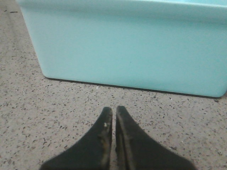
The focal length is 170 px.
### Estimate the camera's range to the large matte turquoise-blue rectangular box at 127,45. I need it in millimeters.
176 mm.

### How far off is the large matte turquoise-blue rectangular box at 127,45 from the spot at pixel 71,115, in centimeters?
9.1 cm.

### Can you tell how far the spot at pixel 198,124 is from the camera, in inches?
7.0 in.

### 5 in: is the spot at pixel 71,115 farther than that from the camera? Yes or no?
Yes.

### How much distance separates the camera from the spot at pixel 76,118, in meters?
0.178 m.

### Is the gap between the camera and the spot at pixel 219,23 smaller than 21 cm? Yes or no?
Yes.

